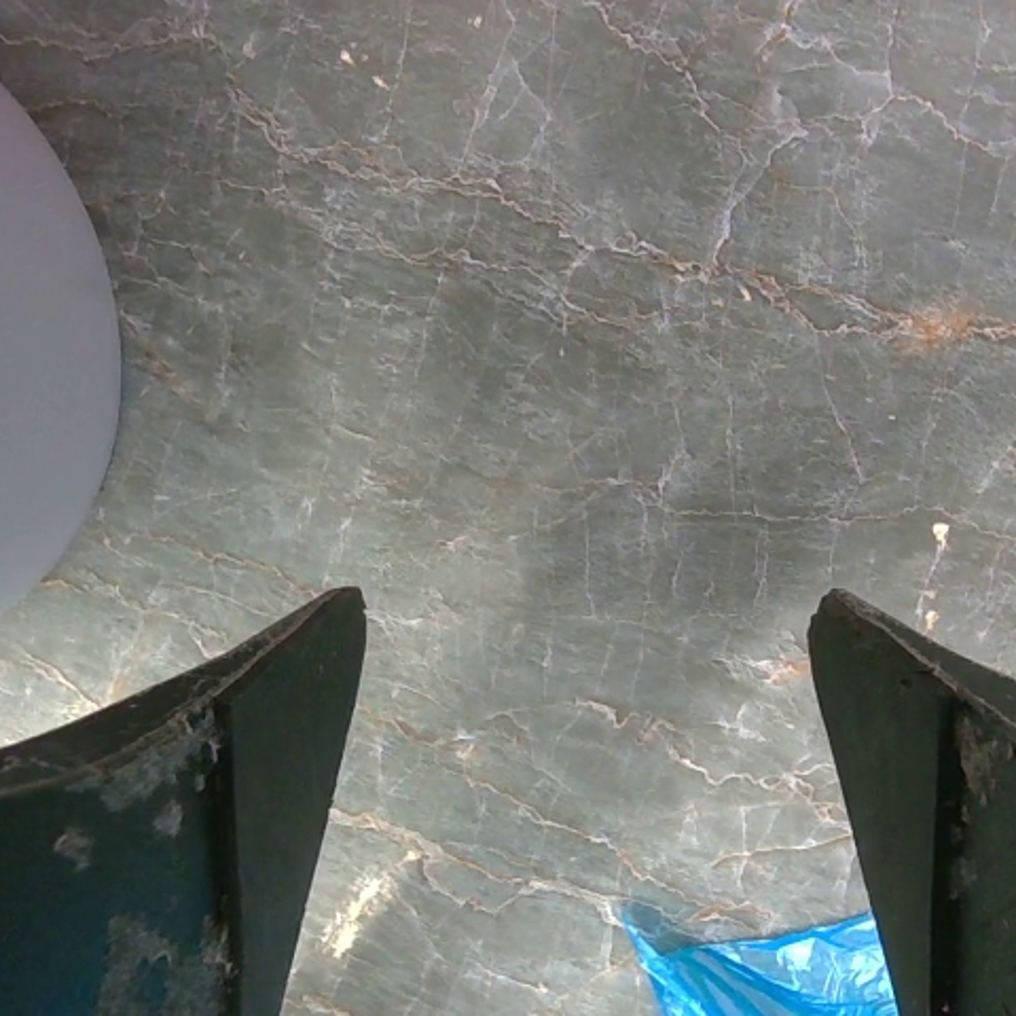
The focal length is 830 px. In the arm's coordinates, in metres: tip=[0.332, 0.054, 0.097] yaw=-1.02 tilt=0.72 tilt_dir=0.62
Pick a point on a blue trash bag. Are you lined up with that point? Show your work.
Blue trash bag: at (818, 972)
Spot straight below the gripper: (601, 521)
Offset right in the picture: about 0.068 m
Offset up in the picture: about -0.145 m
Picture right, in the arm's axes = (cos(yaw), sin(yaw)) = (cos(-1.02), sin(-1.02)) = (0.523, -0.852)
Picture up, in the arm's axes = (-sin(yaw), cos(yaw)) = (0.852, 0.523)
Move = offset right * picture right + offset up * picture up = 0.068 * (0.523, -0.852) + (-0.145) * (0.852, 0.523) = (-0.088, -0.134) m
Target = tip + move = (0.332, 0.054) + (-0.088, -0.134) = (0.244, -0.080) m
Distance to move = sqrt((-0.088)^2 + (-0.134)^2) = 0.160 m
Lined up (within 0.02 m)? 0.160 >= 0.02, so no
